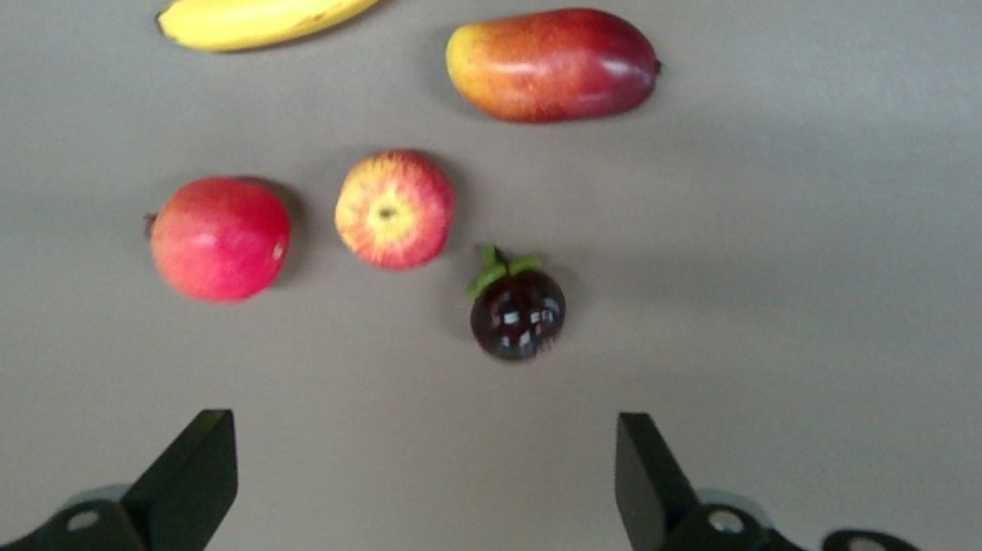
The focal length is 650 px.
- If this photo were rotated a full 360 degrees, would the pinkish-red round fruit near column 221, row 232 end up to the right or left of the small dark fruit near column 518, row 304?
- left
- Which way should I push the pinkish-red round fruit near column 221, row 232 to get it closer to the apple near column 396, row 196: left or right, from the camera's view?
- right
